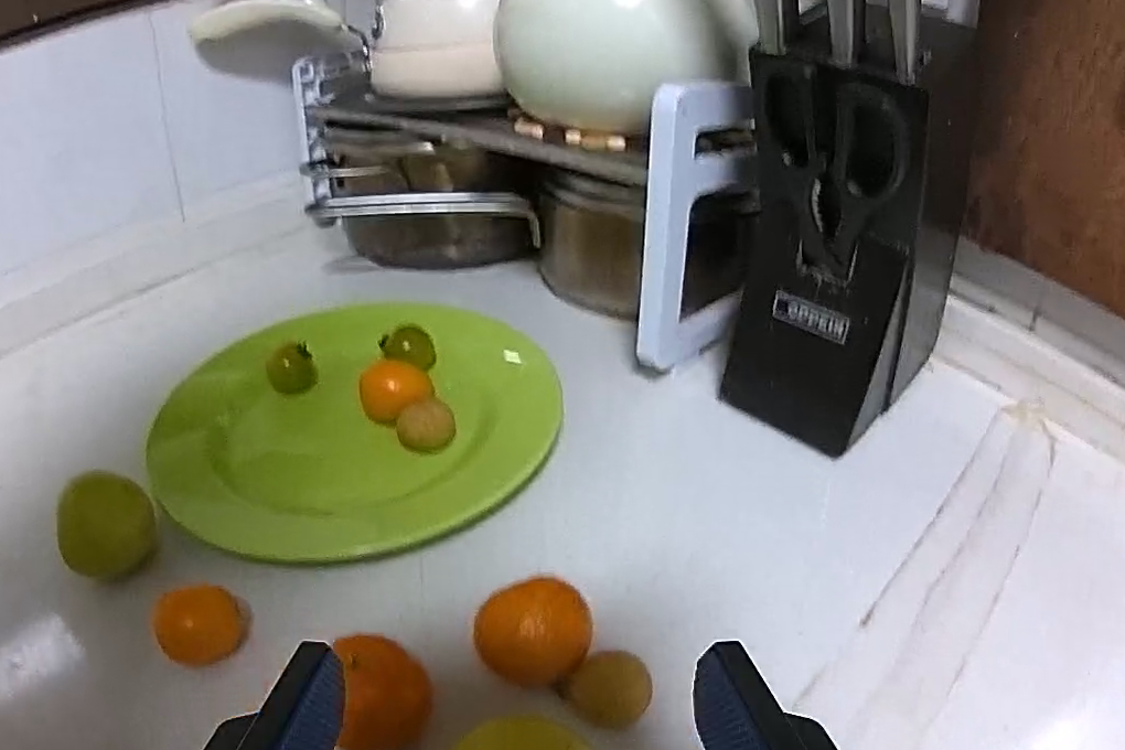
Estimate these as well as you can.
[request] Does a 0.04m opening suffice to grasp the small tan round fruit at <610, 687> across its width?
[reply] Yes
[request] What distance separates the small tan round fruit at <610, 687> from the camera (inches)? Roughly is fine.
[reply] I'd estimate 8in.
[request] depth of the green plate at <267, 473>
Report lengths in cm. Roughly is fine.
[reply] The green plate at <267, 473> sits about 32cm away.
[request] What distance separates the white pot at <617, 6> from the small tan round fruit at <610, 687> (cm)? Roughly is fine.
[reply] Around 32cm.
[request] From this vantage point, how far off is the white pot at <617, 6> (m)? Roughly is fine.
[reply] That's 0.29m.
